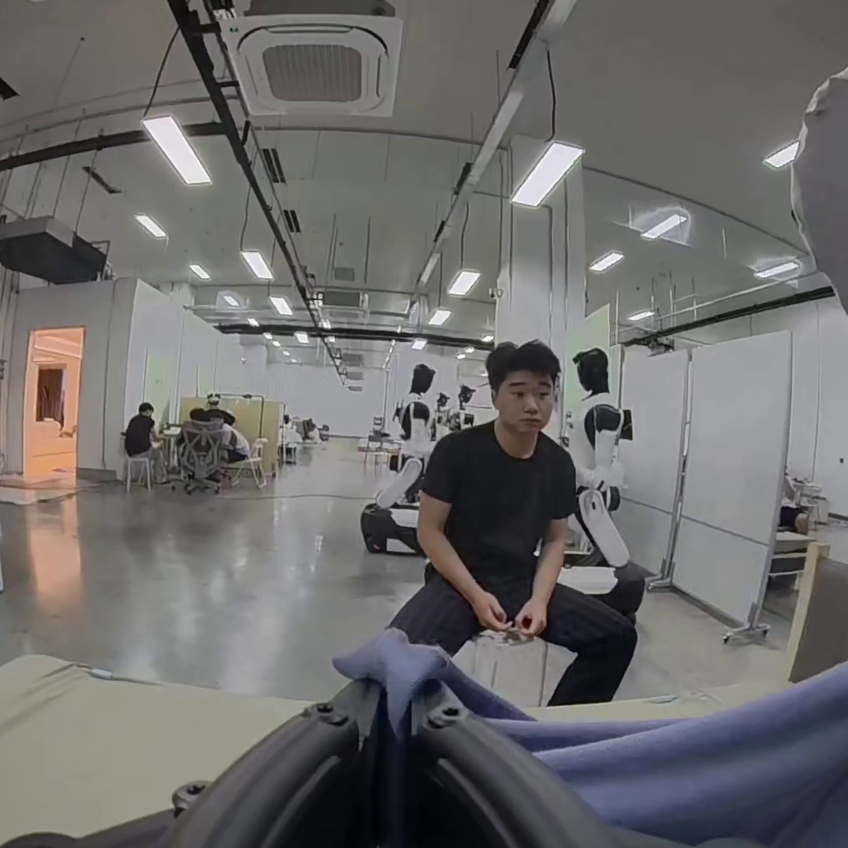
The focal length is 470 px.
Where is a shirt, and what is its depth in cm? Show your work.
Pixel: (505, 499)
Edges: (444, 530), (571, 461)
Size in the image = sqrt((571 - 444)**2 + (530 - 461)**2) = 145 px
True size ~ 45.1 cm
Distance = focal length * true size / size in the image = 470 * 45.1 / 145 = 146.2 cm
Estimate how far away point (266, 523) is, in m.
4.67
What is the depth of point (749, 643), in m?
2.19
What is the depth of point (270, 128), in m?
4.67
